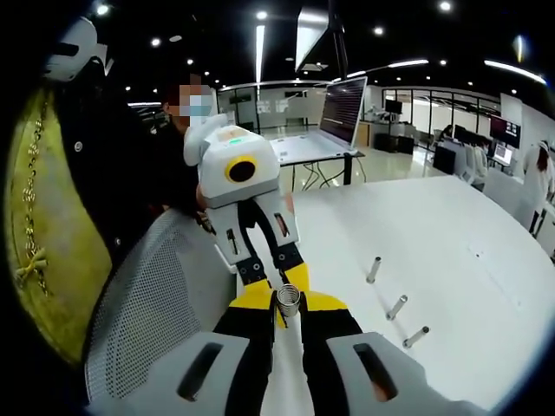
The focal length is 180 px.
What's the distance to point column 275, row 238 from the camera position? Answer: 0.181 m
Which of point column 327, row 61 and point column 398, row 243 is at the greater distance from the camera? Answer: Point column 327, row 61
distance from camera to point column 276, row 250? Answer: 0.182 m
